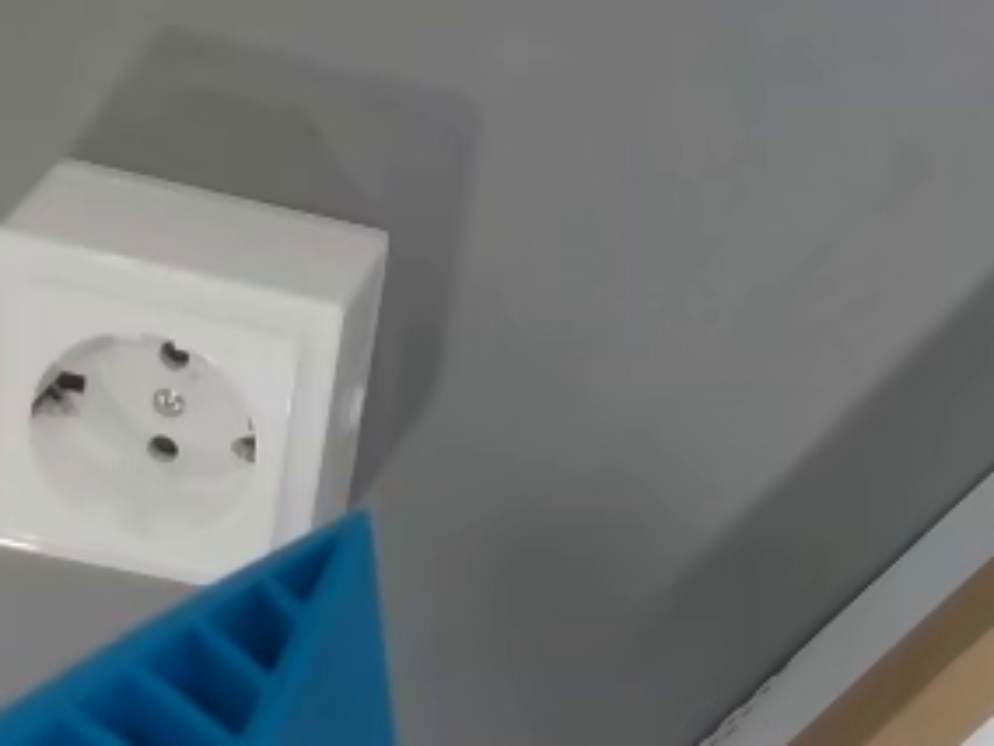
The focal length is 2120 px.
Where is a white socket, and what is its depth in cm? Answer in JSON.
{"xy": [173, 334], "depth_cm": 37.0}
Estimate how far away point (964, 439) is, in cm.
43.5
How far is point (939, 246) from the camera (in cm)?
41.8
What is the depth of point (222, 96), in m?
0.403
